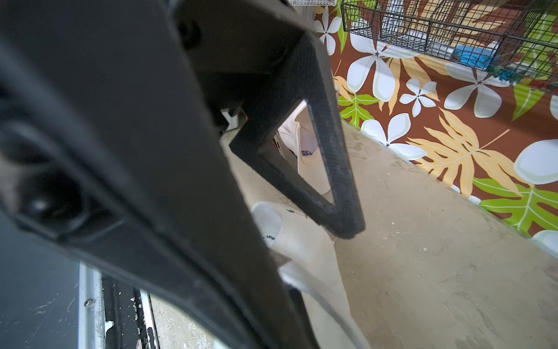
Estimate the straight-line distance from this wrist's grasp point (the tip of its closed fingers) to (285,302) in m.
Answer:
0.056

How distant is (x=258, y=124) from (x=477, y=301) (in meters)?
0.492

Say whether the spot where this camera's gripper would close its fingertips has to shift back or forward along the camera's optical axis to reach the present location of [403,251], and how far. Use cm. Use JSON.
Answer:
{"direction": "forward", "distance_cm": 30.3}

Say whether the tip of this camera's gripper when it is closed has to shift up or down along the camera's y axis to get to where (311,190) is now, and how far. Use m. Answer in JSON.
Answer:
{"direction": "up", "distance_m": 0.043}

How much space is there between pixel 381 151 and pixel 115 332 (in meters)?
0.722

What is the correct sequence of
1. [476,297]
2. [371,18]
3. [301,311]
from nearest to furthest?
[301,311] < [476,297] < [371,18]

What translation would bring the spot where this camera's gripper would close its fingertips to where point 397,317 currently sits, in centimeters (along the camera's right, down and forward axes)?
(19.5, 16.7, 22.4)

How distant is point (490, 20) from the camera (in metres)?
0.405

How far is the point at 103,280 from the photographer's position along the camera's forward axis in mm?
327

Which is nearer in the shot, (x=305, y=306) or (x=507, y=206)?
(x=305, y=306)

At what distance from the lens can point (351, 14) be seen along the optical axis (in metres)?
0.614

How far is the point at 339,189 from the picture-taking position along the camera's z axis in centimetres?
8.7

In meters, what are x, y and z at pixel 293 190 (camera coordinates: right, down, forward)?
(0.008, 0.008, 0.102)

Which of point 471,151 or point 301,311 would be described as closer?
point 301,311

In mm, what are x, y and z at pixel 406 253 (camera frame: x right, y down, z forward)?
(261, 150, 396)

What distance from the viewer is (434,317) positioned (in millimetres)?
322

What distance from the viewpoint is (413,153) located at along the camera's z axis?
62.1 centimetres

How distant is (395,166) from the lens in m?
0.583

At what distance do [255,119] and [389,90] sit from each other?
670 mm

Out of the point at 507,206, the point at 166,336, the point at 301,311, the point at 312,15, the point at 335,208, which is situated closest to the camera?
the point at 301,311

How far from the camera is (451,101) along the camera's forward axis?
1.656 ft

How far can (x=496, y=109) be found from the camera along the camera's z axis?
444 mm

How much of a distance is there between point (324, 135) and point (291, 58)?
0.033 m

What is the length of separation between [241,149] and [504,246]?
0.619 meters

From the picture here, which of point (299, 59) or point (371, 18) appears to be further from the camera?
point (371, 18)

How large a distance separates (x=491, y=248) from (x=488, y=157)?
0.206 meters

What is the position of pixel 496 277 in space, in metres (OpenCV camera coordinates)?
(0.417, 0.184, 0.373)
